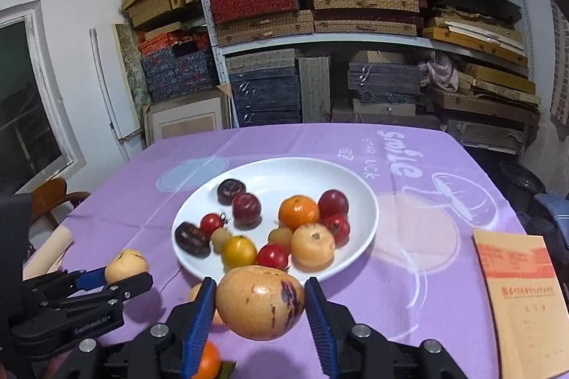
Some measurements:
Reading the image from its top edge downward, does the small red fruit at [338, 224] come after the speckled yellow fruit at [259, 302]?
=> No.
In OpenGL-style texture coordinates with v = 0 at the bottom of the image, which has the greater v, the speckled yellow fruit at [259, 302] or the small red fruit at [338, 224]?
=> The small red fruit.
